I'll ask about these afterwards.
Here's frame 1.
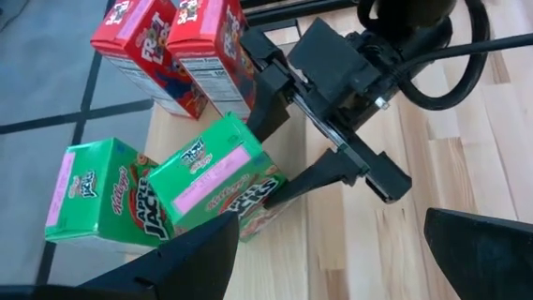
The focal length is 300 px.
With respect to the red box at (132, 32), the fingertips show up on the right side of the frame.
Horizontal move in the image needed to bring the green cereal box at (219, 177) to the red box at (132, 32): left.
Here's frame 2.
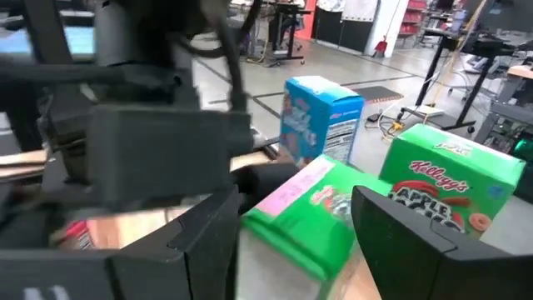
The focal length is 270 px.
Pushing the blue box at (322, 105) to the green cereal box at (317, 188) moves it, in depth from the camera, closer
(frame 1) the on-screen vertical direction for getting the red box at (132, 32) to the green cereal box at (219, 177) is down
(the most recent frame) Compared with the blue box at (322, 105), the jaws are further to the left in the image.
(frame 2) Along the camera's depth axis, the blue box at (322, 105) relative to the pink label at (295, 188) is farther.
